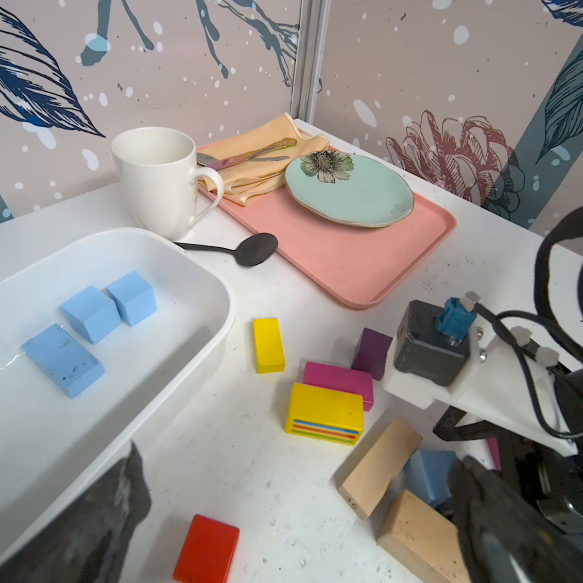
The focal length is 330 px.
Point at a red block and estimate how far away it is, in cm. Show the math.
Location: (205, 550)
Edge pixels: (183, 546), (232, 562)
Size in the image = sqrt((232 - 183)**2 + (562 - 546)**2) = 52 px
Actual size ~ 2.9 cm
Distance from the camera = focal length * actual size / size in the image = 330 * 2.9 / 52 = 18.4 cm
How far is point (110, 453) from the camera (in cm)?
18.1
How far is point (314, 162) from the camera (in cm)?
54.5
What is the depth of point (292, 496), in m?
0.24
